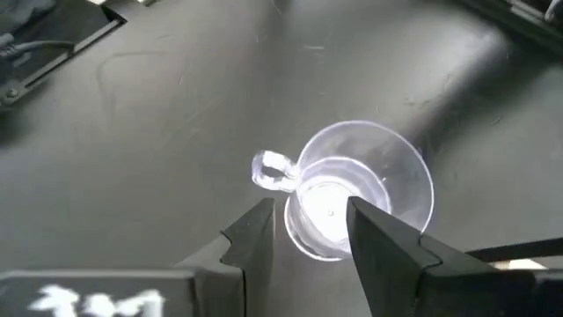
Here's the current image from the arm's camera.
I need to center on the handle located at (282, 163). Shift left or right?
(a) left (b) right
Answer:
a
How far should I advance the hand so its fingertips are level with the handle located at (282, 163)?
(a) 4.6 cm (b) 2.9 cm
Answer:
a
